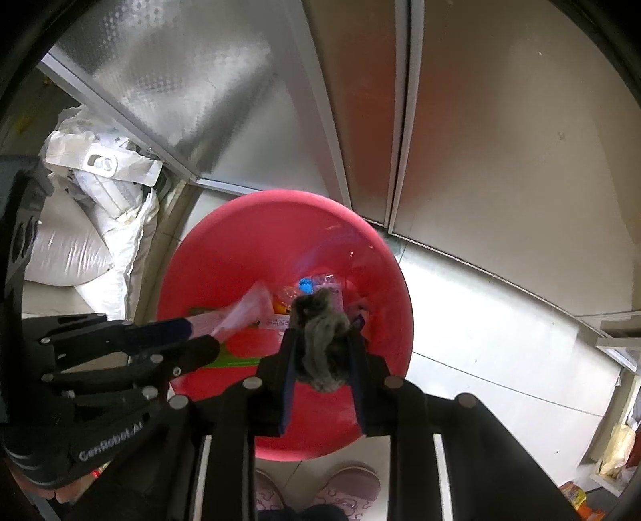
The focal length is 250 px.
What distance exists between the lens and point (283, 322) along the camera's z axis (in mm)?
360

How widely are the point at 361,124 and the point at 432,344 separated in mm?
358

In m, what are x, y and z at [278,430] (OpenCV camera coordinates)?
(-0.013, 0.047, 0.063)

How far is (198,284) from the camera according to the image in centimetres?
22.9

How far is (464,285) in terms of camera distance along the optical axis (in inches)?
14.99

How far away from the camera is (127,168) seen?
0.991ft

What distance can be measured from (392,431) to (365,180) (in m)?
0.23

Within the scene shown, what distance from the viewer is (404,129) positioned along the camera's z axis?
14.6 cm

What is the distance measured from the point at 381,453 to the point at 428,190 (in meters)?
0.47

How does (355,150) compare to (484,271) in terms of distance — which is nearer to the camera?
(355,150)

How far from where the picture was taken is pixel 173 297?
202 mm

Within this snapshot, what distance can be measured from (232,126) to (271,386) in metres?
0.25

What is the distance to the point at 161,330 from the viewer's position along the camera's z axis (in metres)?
0.14

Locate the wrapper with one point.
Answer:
(244, 308)

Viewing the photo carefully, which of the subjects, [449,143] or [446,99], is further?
[449,143]

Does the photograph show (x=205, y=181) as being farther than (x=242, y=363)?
Yes

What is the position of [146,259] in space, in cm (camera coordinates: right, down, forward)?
(-36.0, -2.9, 40.9)

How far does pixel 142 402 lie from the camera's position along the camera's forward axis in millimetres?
69

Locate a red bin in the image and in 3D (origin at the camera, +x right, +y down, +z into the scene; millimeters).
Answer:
(224, 244), at (-94, -28, 226)
